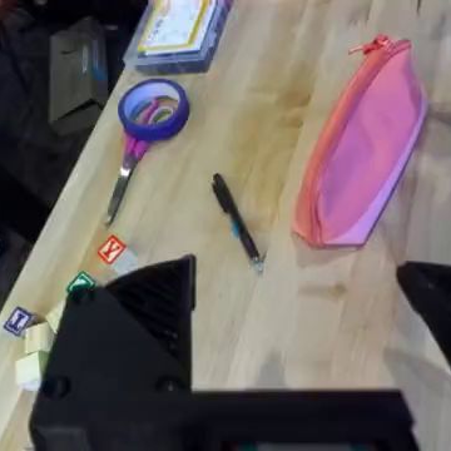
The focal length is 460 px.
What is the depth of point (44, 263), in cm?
59.6
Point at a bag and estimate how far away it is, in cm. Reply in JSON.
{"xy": [361, 144], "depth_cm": 43.0}
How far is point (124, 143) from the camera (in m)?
0.652
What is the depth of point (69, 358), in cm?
11.7
